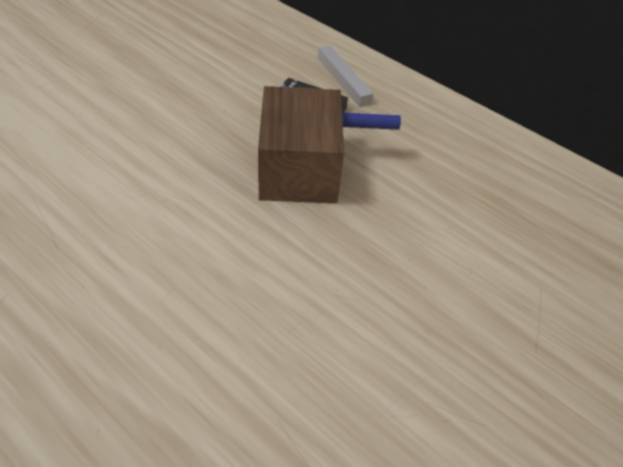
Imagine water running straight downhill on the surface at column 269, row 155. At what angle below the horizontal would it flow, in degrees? 89
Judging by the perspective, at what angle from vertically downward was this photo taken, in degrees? 41
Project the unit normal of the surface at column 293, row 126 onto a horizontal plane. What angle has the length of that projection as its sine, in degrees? 0
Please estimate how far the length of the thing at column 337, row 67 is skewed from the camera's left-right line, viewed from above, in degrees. 64
